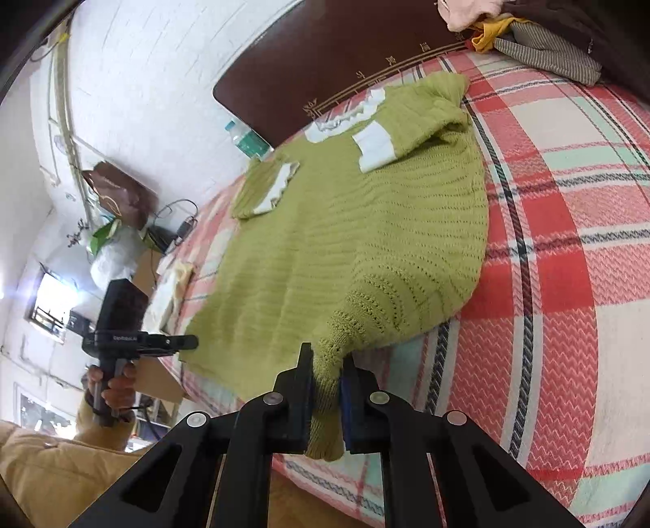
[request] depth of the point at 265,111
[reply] approximately 51.3 cm
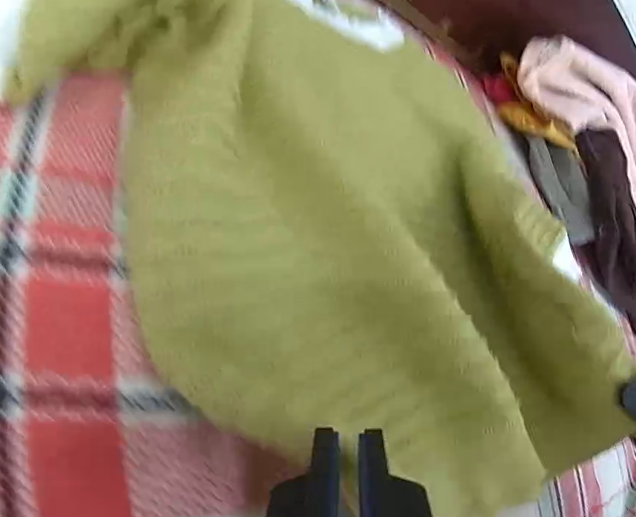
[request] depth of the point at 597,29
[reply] approximately 46.5 cm
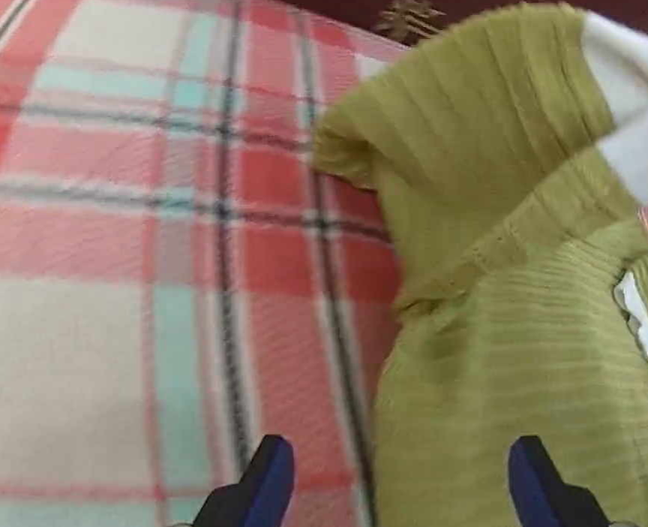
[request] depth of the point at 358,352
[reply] approximately 19.8 cm
